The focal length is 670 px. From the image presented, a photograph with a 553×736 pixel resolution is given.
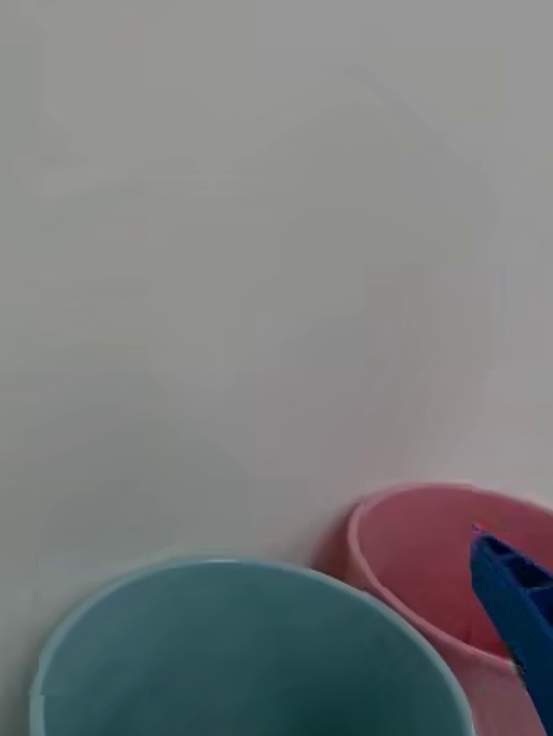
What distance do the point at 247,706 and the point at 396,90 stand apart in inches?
12.09

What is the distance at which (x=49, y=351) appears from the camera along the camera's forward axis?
243 millimetres

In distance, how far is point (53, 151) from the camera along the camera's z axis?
22.0cm

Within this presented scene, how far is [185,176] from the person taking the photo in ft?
0.84

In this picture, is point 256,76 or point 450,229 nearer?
point 256,76

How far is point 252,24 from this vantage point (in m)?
0.25

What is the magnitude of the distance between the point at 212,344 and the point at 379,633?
0.496 feet

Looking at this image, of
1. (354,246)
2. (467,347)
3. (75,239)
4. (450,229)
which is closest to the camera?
(75,239)

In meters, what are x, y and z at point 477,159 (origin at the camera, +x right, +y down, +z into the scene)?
(0.108, -0.112, 0.367)

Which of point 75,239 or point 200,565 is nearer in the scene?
point 75,239

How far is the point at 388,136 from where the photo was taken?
1.043 ft

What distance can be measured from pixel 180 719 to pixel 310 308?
21.4cm

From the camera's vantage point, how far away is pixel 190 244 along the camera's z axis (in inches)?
10.50

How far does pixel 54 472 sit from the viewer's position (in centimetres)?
26.1

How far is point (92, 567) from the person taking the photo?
0.948 feet

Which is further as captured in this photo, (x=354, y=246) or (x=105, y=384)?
(x=354, y=246)

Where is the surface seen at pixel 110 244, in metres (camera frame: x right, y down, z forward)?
(-0.062, -0.046, 0.244)

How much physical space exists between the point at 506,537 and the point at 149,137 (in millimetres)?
330

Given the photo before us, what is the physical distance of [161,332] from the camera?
27.2cm

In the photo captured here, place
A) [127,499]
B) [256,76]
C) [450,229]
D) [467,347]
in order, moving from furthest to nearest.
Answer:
[467,347]
[450,229]
[127,499]
[256,76]

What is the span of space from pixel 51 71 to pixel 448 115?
20.7 centimetres

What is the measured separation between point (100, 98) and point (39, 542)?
6.84 inches

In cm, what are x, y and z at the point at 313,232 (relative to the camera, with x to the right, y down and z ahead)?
(1.7, -6.2, 30.8)
